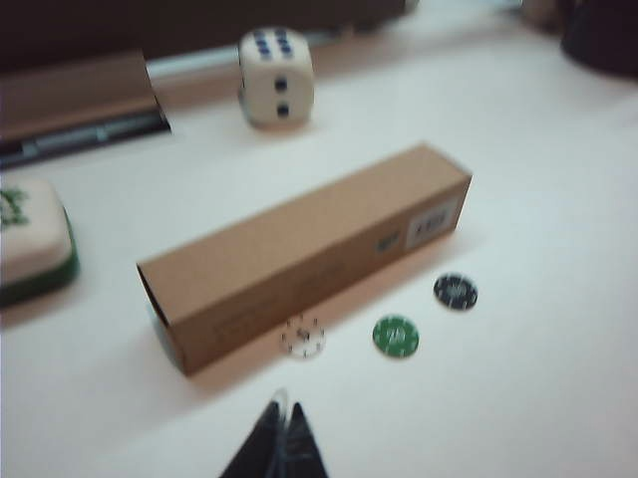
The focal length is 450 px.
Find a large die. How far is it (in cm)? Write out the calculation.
Position in the image: (277, 89)
Edge pixels: (274, 28), (279, 123)
Apparent span = √((279 − 274)² + (123 − 28)²) = 95 px
Physical span ≈ 11.4 cm
Distance from the camera = focal length × physical span ÷ apparent span = 450 × 11.4 ÷ 95 = 54.0 cm
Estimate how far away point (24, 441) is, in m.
0.316
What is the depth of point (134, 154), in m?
0.528
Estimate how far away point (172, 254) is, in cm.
34.4
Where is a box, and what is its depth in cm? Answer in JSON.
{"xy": [231, 284], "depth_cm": 32.8}
